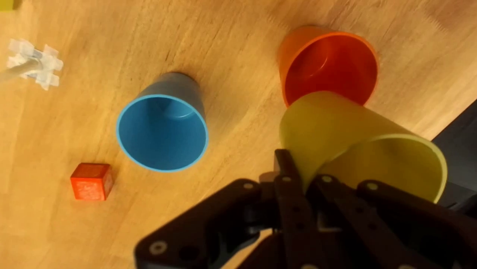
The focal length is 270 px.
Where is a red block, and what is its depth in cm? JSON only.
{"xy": [91, 176], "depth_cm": 32.6}
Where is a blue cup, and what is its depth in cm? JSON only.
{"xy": [161, 127], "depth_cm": 29.5}
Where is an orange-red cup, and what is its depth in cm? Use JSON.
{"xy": [327, 57], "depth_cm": 28.4}
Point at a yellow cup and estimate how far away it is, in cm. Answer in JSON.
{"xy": [345, 143], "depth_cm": 13.2}
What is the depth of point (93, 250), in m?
0.44
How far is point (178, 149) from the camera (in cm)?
27.1
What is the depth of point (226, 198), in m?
0.11
